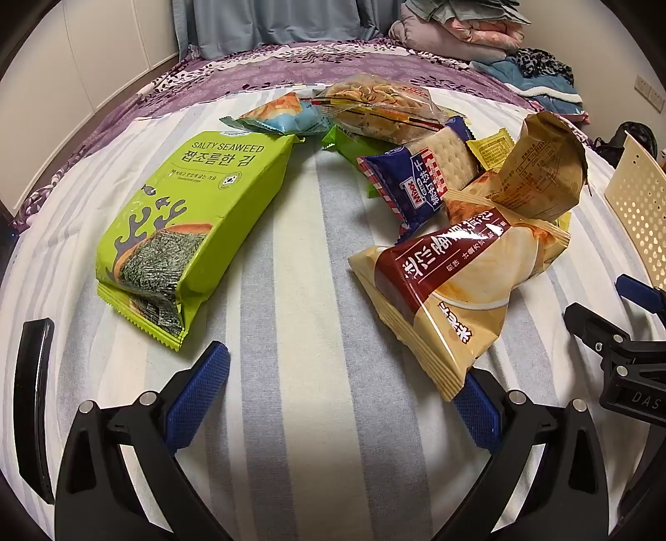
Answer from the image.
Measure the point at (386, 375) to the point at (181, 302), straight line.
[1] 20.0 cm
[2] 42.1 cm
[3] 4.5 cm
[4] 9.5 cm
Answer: 4
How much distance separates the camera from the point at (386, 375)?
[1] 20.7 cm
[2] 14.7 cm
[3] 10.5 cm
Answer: 3
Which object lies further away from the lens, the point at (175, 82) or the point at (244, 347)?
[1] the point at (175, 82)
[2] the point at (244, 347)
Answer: 1
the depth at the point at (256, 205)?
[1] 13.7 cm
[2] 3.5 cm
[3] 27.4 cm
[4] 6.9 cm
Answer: 1
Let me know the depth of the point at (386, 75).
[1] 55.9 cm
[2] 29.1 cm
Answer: 1
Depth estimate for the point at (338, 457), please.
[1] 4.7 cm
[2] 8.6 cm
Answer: 2
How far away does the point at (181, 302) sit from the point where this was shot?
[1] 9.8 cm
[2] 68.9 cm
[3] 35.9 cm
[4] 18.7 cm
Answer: 1
